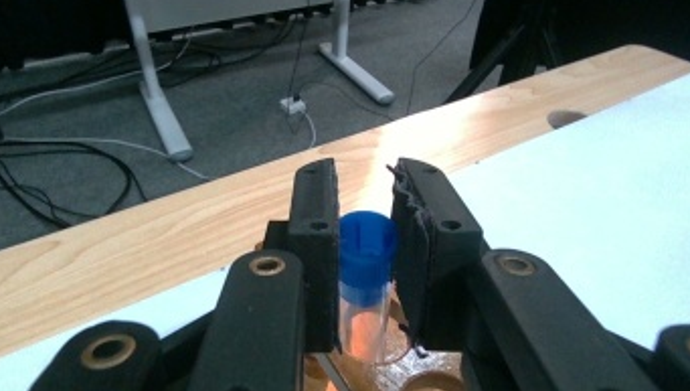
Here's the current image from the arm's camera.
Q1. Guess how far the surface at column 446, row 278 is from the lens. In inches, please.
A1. 3.1 in from the camera.

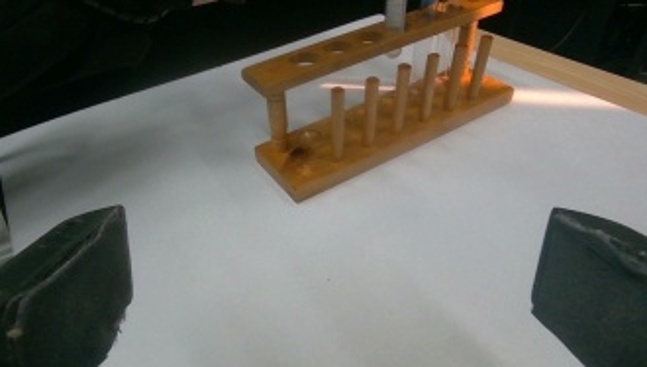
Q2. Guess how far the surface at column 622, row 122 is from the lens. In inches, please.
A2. 15.2 in from the camera.

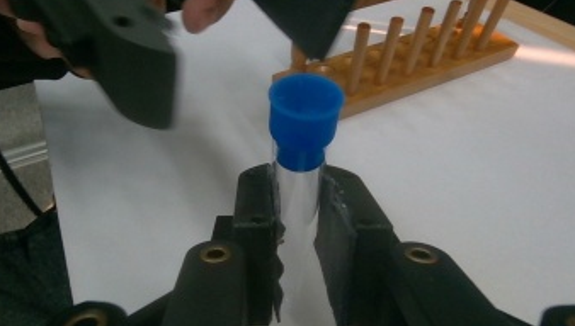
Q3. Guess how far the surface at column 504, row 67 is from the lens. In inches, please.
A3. 14.9 in from the camera.

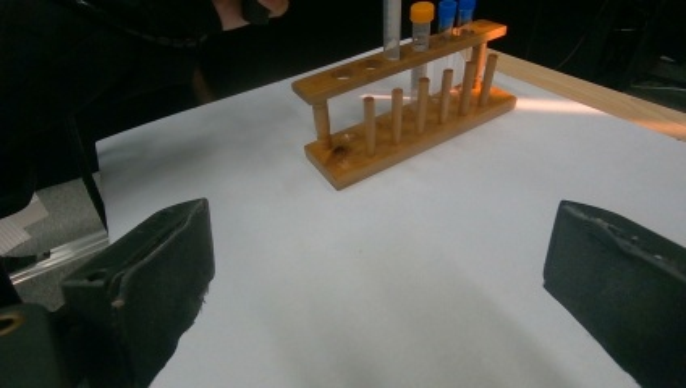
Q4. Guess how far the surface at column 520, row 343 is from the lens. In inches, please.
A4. 8.3 in from the camera.

